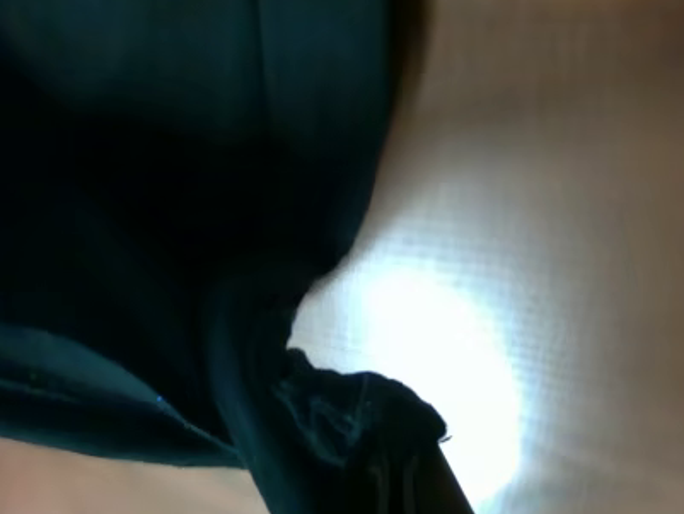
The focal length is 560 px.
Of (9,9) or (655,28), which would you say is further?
(9,9)

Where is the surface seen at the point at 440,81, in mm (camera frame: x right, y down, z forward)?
(36, -63, 196)

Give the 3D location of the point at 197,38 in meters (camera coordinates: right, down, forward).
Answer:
(-0.055, -0.083, 0.219)

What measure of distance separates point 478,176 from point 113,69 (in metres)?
0.157

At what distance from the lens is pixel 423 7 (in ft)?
0.628

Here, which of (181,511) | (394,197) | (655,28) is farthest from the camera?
(181,511)

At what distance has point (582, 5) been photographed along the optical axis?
0.563 ft

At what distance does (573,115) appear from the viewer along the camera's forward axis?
181 millimetres

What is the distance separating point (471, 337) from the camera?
0.219 metres

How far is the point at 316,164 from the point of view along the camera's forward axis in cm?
22.0

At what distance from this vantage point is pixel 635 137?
17.6 cm

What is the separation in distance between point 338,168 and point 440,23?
2.54 inches

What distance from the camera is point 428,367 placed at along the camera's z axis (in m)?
0.231

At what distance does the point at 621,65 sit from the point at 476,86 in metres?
0.048

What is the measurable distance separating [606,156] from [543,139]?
2.2 cm

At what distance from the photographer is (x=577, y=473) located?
0.715 ft

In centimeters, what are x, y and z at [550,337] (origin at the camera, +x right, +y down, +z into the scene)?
(8.0, 3.1, 20.6)

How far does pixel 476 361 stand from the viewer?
22.1 centimetres

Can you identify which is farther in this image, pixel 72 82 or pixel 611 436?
pixel 72 82

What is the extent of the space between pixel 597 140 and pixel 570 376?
90 millimetres

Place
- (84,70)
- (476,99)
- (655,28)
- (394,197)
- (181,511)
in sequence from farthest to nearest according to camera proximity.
(181,511) > (84,70) > (394,197) > (476,99) > (655,28)

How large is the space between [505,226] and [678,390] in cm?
8.9

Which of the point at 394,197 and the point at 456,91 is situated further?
the point at 394,197
